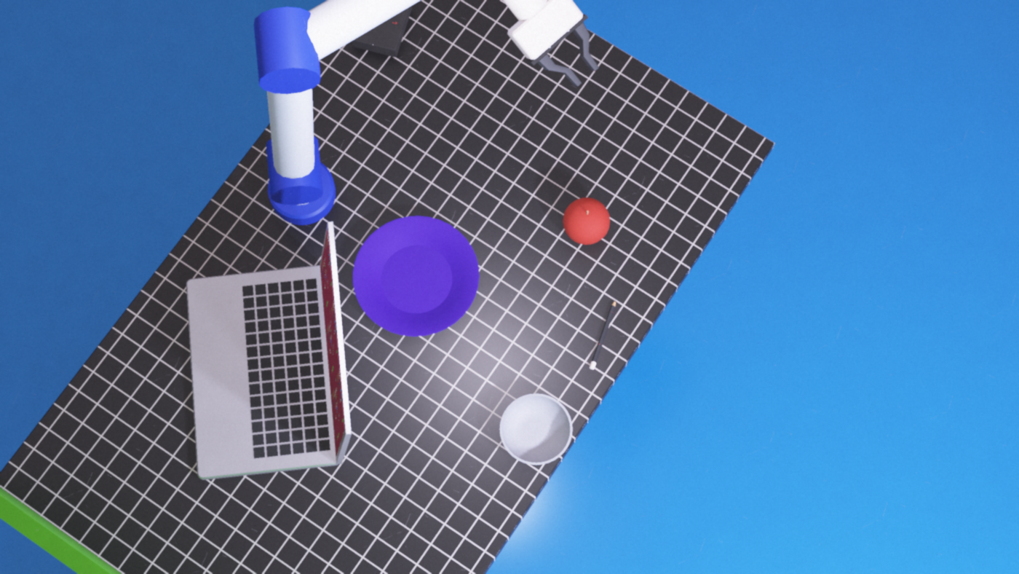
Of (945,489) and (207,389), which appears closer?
(207,389)

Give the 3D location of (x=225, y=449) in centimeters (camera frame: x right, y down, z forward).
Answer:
(-41.3, 23.5, 249.2)

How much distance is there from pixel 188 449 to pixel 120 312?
2.721ft

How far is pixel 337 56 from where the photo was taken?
2690 mm

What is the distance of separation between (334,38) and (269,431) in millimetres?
643

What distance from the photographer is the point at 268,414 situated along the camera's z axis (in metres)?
2.51

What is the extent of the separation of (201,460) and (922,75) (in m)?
1.70

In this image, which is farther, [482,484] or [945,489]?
[945,489]

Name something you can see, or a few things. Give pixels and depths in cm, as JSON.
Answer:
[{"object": "pencil", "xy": [603, 336], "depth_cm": 254.7}, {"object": "laptop", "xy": [268, 369], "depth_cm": 252.7}]

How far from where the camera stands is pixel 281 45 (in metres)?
2.11

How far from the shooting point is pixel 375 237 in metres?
2.58

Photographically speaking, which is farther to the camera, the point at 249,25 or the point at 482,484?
the point at 249,25

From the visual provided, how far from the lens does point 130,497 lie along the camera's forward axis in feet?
8.15

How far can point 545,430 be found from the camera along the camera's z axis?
250.7 centimetres

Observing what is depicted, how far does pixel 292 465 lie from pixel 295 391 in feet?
0.36

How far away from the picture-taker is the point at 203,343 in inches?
99.98

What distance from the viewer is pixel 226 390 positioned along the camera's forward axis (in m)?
2.52

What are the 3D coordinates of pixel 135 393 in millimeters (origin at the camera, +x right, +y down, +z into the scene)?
(-551, 157, 2529)
